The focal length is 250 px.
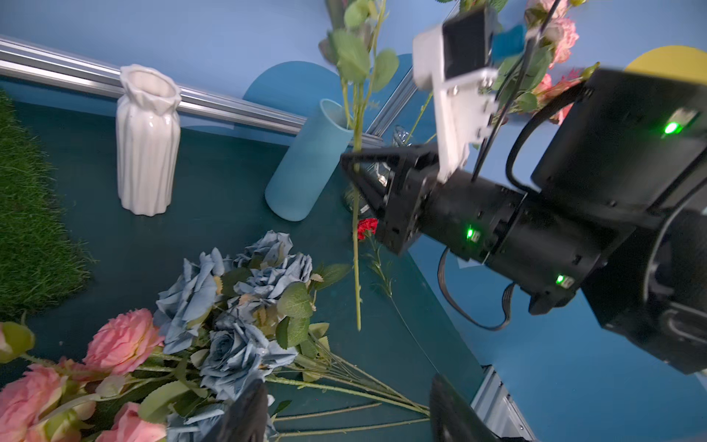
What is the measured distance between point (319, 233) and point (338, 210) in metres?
0.102

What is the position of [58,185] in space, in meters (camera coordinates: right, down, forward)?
(-0.359, -0.064, 0.305)

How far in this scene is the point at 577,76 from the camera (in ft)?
1.491

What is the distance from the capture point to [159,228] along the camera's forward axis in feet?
1.144

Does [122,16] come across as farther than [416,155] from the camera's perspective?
Yes

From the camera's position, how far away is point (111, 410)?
0.745ft

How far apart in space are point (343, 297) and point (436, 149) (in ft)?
1.129

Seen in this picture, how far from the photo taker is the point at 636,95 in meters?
0.119

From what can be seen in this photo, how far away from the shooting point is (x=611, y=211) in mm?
129

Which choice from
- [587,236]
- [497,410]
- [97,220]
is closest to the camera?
[587,236]

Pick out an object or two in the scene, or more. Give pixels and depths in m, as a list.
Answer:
- blue vase (306, 164): 0.414 m

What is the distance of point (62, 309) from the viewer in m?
0.255

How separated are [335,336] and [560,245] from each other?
0.355 metres

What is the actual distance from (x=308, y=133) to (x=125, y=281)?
11.91 inches

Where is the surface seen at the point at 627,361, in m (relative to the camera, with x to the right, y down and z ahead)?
(0.544, 0.221, 0.479)

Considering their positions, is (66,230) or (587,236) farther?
(66,230)

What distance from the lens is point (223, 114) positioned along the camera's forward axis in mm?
439

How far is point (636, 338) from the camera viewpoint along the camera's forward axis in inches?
5.79
